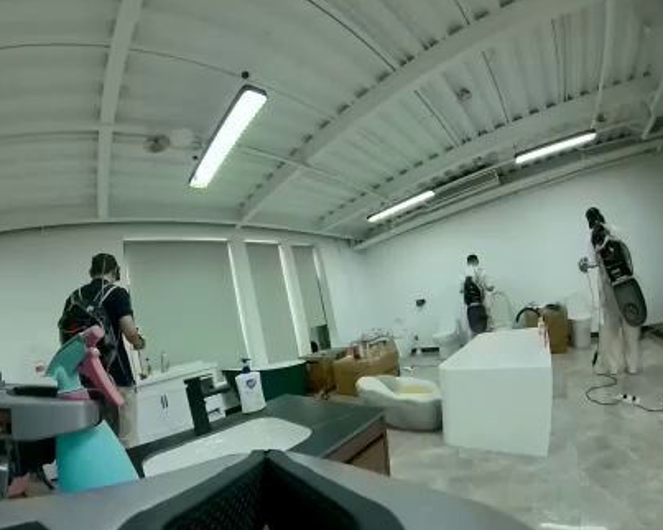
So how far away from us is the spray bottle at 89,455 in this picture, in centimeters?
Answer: Maybe 10 cm.
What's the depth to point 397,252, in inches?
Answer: Point 397,252 sits about 209 in away.
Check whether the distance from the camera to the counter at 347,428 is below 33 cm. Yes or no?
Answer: No.
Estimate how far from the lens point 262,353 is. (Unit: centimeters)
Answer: 344 cm, roughly.
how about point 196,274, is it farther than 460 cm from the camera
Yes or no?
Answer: No.
